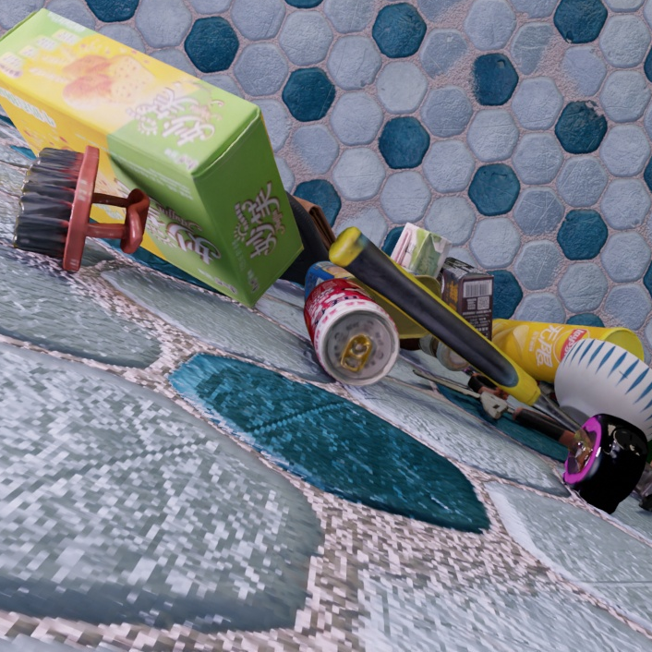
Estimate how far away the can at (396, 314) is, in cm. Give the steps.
Edges: (308, 270), (438, 293)
Actual span across the view ≈ 11.8 cm
Span in the image = √((438 − 308)² + (293 − 270)²) = 132 px
Focal length ≈ 850 px
Depth = focal length × actual span / span in the image = 850 × 11.8 / 132 = 76.0 cm
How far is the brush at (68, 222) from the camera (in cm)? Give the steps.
Edges: (19, 208), (148, 208)
Actual span across the view ≈ 7.6 cm
Span in the image = 148 − 19 = 129 px
Depth = focal length × actual span / span in the image = 850 × 7.6 / 129 = 50.1 cm
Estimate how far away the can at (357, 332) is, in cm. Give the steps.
Edges: (348, 282), (348, 385)
Actual span across the view ≈ 7.1 cm
Span in the image = 385 − 282 = 103 px
Depth = focal length × actual span / span in the image = 850 × 7.1 / 103 = 58.6 cm
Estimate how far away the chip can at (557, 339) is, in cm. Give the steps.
Edges: (493, 341), (644, 352)
Actual span across the view ≈ 17.2 cm
Span in the image = √((644 − 493)² + (352 − 341)²) = 151 px
Depth = focal length × actual span / span in the image = 850 × 17.2 / 151 = 96.8 cm
